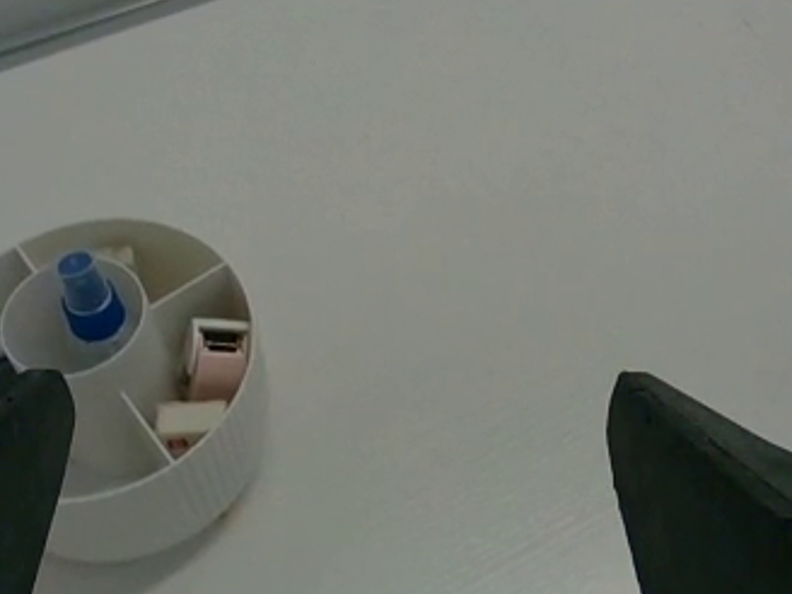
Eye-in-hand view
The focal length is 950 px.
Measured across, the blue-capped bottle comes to two centimetres.
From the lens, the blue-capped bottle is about thirty-eight centimetres away.
